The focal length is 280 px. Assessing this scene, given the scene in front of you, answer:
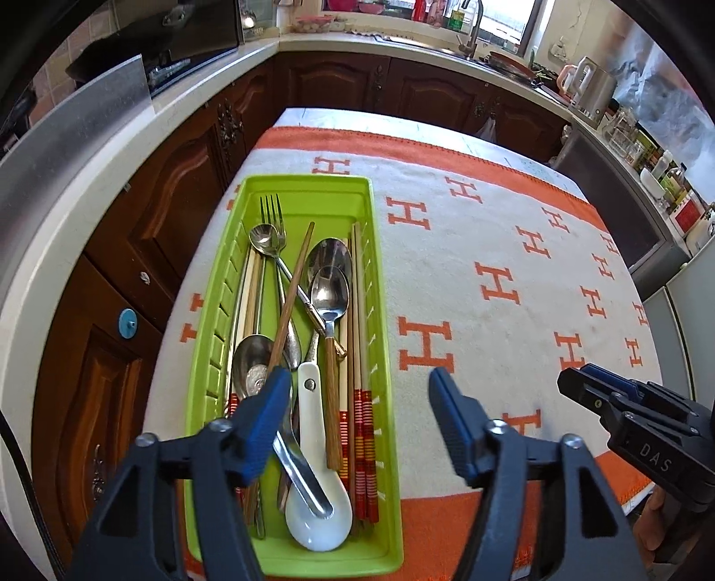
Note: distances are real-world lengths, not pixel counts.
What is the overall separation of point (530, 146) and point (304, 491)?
1.231 metres

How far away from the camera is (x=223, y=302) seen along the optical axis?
0.600 ft

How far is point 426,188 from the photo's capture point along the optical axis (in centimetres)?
31.5

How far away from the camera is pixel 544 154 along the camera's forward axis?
2.675 ft

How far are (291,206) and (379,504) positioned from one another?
26.0cm

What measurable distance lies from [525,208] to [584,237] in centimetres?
13.8

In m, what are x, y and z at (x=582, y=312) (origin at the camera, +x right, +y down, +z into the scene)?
(0.282, 0.010, 0.257)

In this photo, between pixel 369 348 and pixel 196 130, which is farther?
pixel 196 130

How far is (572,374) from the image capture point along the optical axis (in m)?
0.134

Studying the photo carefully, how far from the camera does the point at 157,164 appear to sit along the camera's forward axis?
26.4 centimetres

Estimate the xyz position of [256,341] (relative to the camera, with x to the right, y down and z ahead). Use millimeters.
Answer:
(-67, 25, 177)

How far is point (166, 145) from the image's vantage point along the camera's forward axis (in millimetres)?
266

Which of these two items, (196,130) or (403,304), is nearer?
(403,304)

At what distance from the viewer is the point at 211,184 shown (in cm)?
45.0

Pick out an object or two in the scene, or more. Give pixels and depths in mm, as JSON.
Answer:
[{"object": "green tray", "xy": [380, 286], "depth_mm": 179}]

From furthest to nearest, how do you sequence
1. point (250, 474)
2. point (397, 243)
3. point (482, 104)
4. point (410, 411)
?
point (482, 104) → point (397, 243) → point (410, 411) → point (250, 474)

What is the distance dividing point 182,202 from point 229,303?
0.970ft

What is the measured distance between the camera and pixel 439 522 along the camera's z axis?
145 mm
